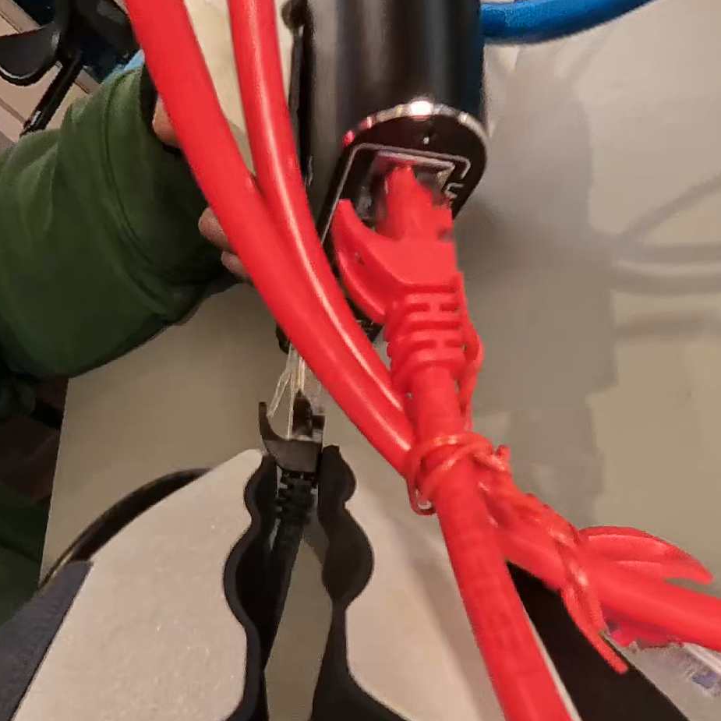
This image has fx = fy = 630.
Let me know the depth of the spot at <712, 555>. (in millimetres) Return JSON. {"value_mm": 136}
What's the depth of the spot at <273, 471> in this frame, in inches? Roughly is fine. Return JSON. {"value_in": 5}
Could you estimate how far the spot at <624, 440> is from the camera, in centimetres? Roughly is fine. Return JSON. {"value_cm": 16}
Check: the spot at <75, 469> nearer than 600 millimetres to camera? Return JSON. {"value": true}
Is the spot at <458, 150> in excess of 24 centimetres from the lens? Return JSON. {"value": false}
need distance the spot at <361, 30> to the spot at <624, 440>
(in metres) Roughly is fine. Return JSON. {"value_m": 0.11}
